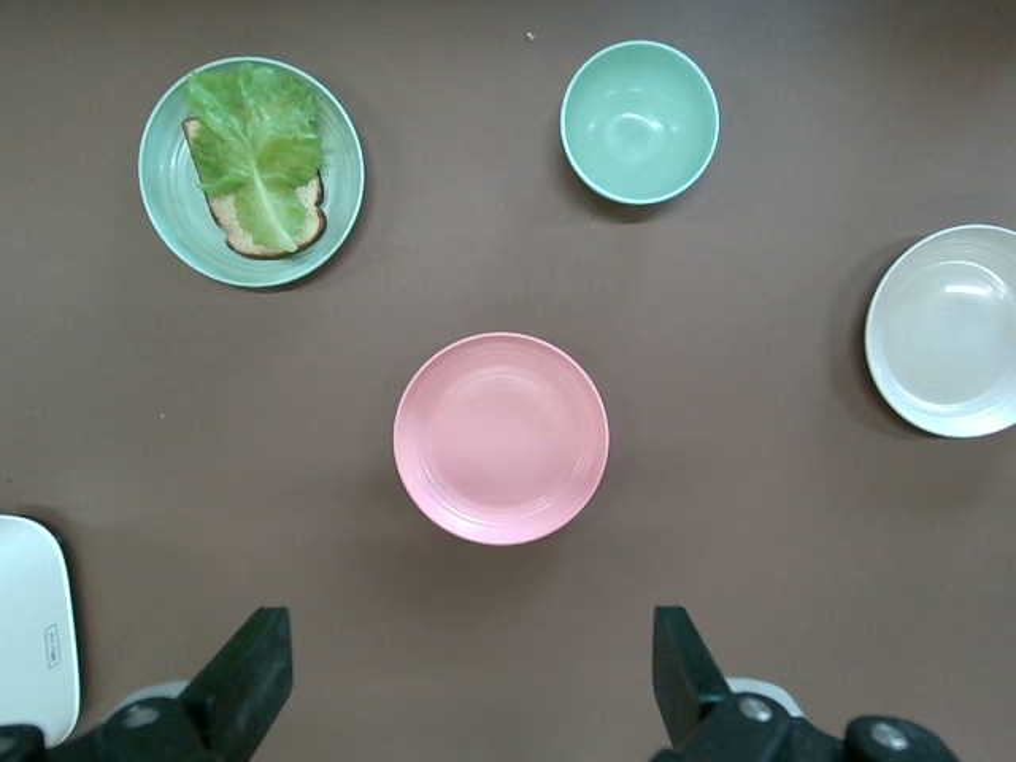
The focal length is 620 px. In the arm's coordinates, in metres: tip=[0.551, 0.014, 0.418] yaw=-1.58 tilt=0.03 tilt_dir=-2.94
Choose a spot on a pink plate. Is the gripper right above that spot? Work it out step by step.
Pink plate: at (502, 440)
Going straight down, the gripper lands at: (500, 402)
Offset right in the picture ≈ 0.001 m
Offset up in the picture ≈ -0.037 m
Picture right, in the arm's axes = (cos(yaw), sin(yaw)) = (cos(-1.58), sin(-1.58)) = (-0.009, -1.000)
Picture up, in the arm's axes = (-sin(yaw), cos(yaw)) = (1.000, -0.009)
Move = offset right · picture right + offset up · picture up = 0.001 · (-0.009, -1.000) + (-0.037) · (1.000, -0.009) = (-0.037, -0.001) m
Target = tip + move = (0.551, 0.014) + (-0.037, -0.001) = (0.514, 0.013) m
Distance to move = √((-0.037)² + (-0.001)²) = 0.037 m
Lined up (within 0.02 m)? 0.037 ≥ 0.02, so no
